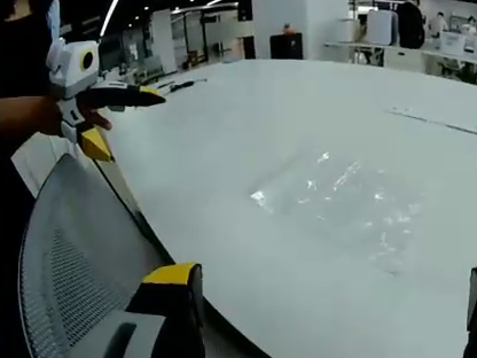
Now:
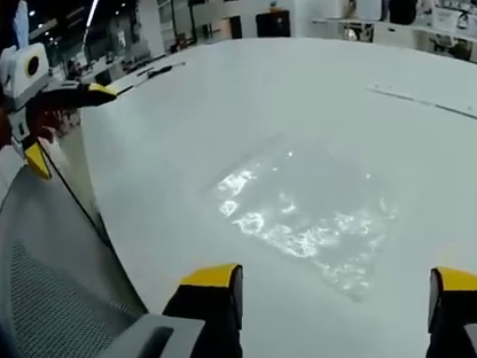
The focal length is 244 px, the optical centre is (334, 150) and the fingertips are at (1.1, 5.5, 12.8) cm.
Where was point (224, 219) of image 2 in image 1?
[267, 217]
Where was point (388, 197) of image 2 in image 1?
[411, 199]
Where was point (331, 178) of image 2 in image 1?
[360, 184]
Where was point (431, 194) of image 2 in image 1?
[448, 197]
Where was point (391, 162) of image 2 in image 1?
[411, 172]
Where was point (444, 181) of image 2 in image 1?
[458, 187]
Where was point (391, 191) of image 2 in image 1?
[413, 194]
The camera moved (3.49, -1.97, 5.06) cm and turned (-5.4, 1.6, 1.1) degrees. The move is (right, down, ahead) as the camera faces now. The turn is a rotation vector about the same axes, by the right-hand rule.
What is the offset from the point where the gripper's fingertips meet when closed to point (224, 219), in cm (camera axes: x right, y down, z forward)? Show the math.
Same point in image 1: (267, 217)
Lens distortion: too large to triangulate
Depth by eye ≈ 25.5 cm
Right of the camera ≈ -12.8 cm
Down from the camera ≈ 8.1 cm
From the fingertips = (right, down, depth) - fingertips = (-12.8, 8.1, 25.5) - (1.1, 5.5, 12.8) = (-13.9, 2.6, 12.7) cm
Between the fingers? no
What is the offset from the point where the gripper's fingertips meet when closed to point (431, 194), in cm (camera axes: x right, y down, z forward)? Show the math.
Same point in image 1: (448, 197)
Lens distortion: too large to triangulate
Depth by eye ≈ 28.8 cm
Right of the camera ≈ 12.4 cm
Down from the camera ≈ 5.6 cm
From the fingertips = (right, down, depth) - fingertips = (12.4, 5.6, 28.8) - (1.1, 5.5, 12.8) = (11.3, 0.1, 16.0) cm
Between the fingers? no
